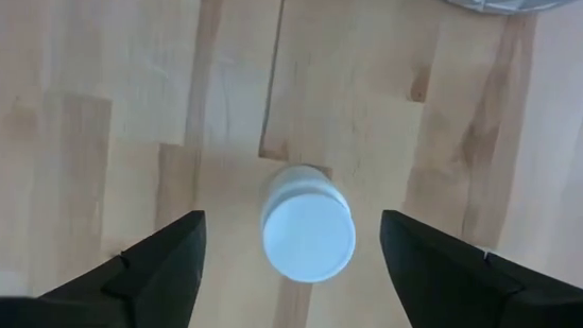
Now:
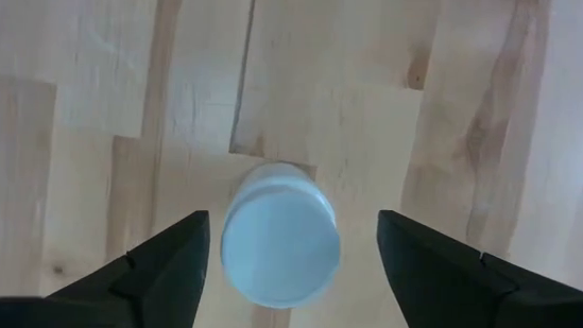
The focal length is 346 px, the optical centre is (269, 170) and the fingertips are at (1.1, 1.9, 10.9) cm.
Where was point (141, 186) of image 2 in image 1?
[184, 186]
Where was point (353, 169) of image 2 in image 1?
[364, 170]
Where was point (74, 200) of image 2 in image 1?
[127, 198]
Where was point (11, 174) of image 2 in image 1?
[74, 178]
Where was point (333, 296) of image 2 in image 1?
[350, 279]
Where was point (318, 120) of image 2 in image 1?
[334, 129]
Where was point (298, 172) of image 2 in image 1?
[318, 173]
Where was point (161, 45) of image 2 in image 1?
[201, 66]
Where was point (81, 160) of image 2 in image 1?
[133, 165]
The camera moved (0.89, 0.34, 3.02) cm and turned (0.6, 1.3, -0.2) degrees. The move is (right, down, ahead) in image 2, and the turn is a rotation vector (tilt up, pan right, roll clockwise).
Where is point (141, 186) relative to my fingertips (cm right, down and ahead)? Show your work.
Match in image 1: (184, 186)
Lens distortion: small
With the camera's turn undone = (184, 186) rotated by (-0.6, -1.3, 0.2) degrees = (176, 189)
Shift in x = 176 - 141 = 35 px
Pixels from centre = 176 - 269 = -93 px
Depth = (focal length * move right - pixels from centre * move ahead) / shift = (346 * 0.89 - (-93) * 3.02) / 35 = (307.94 - (-280.86)) / 35 = 588.8 / 35 = 16.8 cm
Right of the camera = (x - centre x) * depth / focal length = (141 - 269) * 16.8 / 346 = -6.2 cm
Down from the camera = (y - centre y) * depth / focal length = (186 - 170) * 16.8 / 346 = 0.8 cm
From the fingertips = (right, down, depth) - fingertips = (-6.2, 0.8, 16.8) - (1.1, 1.9, 10.9) = (-7.3, -1.1, 5.9) cm
Is that point where the fingertips would close? no
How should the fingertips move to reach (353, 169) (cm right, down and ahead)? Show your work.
Match in image 1: (364, 170)
Lens distortion: small
With the camera's turn undone = (364, 170) rotated by (-0.6, -1.3, 0.2) degrees = (356, 174)
Shift in y = 174 - 169 = 5 px, too small to triangulate
Depth by eye: about 17.0 cm
Right of the camera = (x - centre x) * depth / focal length = (353 - 269) * 17.0 / 346 = 4.1 cm
Down from the camera = (y - centre y) * depth / focal length = (169 - 170) * 17.0 / 346 = 0.0 cm
From the fingertips = (right, down, depth) - fingertips = (4.1, 0.0, 17.0) - (1.1, 1.9, 10.9) = (3.0, -1.9, 6.1) cm
Is that point where the fingertips would close? no
